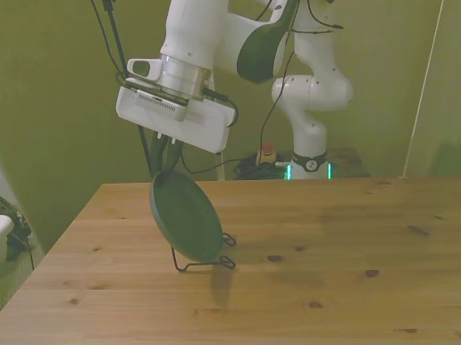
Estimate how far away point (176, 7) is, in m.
0.51
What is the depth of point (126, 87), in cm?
58.0
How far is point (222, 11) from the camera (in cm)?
52.3
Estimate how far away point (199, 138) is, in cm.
58.2
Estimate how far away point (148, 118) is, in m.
0.59
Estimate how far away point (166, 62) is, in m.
0.53
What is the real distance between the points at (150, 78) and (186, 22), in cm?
10.4
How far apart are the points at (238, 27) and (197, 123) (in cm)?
17.3
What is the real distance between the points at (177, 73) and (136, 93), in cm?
9.8
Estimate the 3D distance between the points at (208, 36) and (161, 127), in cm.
16.6
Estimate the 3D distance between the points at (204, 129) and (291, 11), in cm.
27.6
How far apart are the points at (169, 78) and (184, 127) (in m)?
0.08
